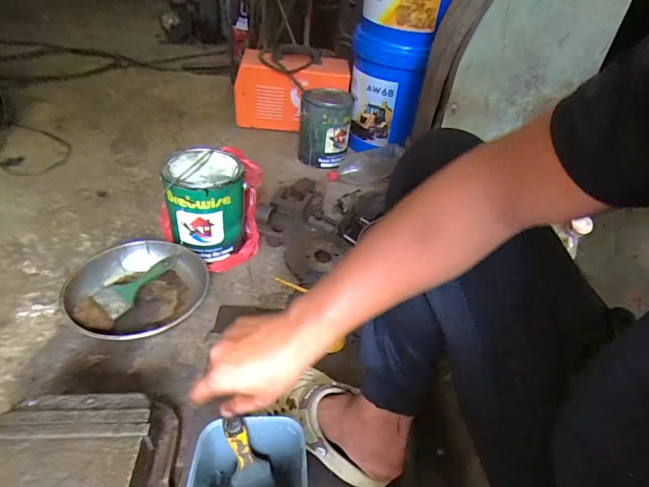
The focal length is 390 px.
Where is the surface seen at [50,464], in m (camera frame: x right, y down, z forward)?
(-0.316, 0.255, 0.463)

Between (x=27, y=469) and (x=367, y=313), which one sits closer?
(x=367, y=313)

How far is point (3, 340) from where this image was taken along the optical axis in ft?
2.404

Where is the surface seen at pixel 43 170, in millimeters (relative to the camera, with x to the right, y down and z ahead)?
(-872, -226, 1247)

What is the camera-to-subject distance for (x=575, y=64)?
747mm

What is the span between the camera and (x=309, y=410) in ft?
1.794

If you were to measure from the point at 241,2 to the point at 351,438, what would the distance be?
200.6cm

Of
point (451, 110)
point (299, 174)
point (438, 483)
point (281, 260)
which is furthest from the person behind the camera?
point (299, 174)

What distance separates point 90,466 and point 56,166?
1.127 metres

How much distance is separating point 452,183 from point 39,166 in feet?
4.604

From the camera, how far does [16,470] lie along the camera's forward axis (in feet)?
1.497

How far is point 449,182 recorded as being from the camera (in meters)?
0.304

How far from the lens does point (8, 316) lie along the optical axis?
776mm

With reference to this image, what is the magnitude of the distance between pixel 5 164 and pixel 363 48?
3.889 ft

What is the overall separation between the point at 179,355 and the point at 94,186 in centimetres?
74.3

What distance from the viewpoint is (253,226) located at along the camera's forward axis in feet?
3.142

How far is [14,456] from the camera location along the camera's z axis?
0.467m

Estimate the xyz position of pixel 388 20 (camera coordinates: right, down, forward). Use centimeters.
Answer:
(17.9, -62.2, 107.4)

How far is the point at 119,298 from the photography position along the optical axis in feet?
2.549

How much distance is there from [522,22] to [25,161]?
1434mm

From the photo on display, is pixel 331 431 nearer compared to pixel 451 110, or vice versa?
pixel 331 431

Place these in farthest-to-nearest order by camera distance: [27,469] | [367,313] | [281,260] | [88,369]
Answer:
[281,260] → [88,369] → [27,469] → [367,313]

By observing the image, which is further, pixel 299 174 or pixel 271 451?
pixel 299 174
